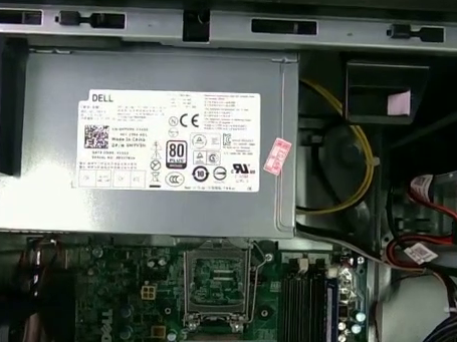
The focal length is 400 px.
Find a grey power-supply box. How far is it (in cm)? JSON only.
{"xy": [147, 141], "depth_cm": 16.9}
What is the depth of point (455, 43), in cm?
16.4
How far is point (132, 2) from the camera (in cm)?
15.9
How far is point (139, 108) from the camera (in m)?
0.169
